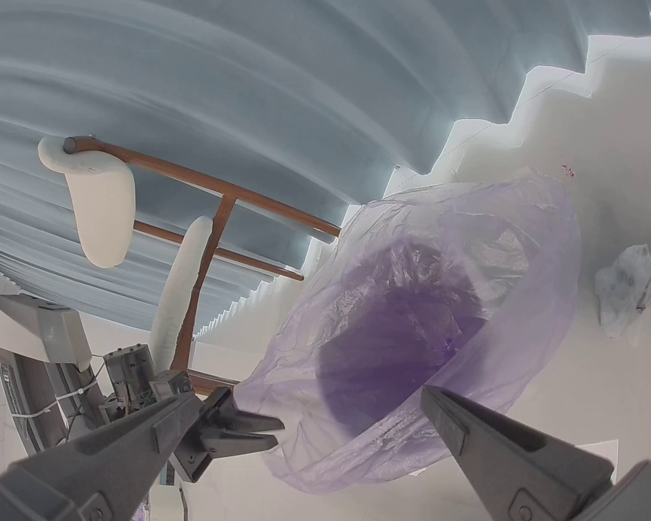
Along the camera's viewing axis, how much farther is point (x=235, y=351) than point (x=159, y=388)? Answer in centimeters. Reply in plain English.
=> My estimate is 105.3 centimeters.
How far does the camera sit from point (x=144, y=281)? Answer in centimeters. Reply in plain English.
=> Maybe 123.8 centimeters.
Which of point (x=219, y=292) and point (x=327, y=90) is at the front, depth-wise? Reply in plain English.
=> Point (x=327, y=90) is nearer the lens.
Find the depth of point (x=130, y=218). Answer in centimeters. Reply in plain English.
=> I'd say 54.3 centimeters.
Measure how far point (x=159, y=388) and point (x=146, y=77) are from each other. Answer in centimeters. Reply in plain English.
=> 55.6 centimeters
